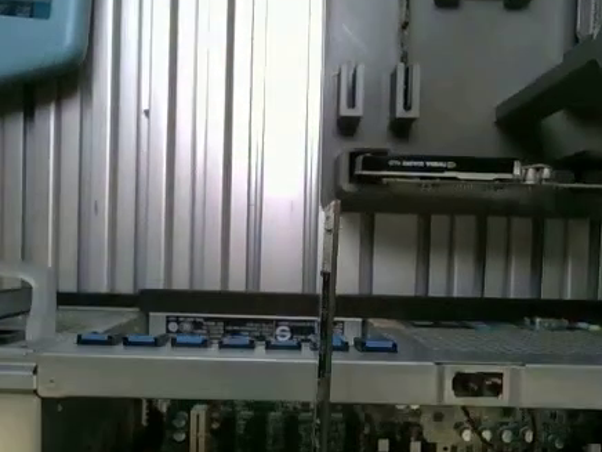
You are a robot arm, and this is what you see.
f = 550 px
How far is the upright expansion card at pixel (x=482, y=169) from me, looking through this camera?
About 307 millimeters.
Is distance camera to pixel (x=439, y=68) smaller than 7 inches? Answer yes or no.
No.
